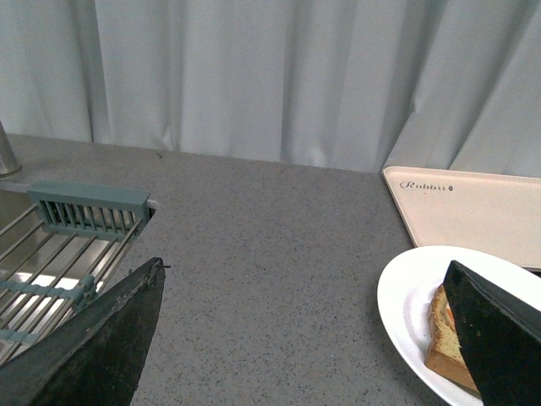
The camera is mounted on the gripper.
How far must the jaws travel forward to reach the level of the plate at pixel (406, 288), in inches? 8.3
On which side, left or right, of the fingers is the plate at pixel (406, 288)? right
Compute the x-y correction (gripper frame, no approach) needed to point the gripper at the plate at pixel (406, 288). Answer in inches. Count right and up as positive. [5.8, -8.0]
